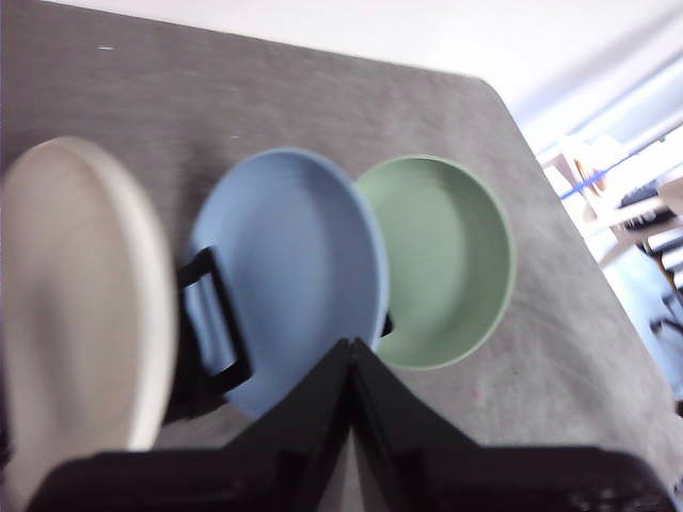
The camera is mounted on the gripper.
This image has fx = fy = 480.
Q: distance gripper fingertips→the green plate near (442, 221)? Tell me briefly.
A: 34.3 cm from the fingertips.
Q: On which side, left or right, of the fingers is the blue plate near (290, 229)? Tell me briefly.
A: Hmm, left.
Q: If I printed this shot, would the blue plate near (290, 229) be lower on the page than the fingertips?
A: No.
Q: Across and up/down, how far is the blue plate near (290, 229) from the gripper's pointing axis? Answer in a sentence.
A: The gripper should go 4.7 cm left and 4.2 cm down.
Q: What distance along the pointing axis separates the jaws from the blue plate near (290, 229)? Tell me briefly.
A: Approx. 25.7 cm.
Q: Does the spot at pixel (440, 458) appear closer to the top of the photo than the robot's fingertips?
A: No.
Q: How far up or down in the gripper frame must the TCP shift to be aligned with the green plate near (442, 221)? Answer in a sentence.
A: Move the gripper 5.5 cm down.
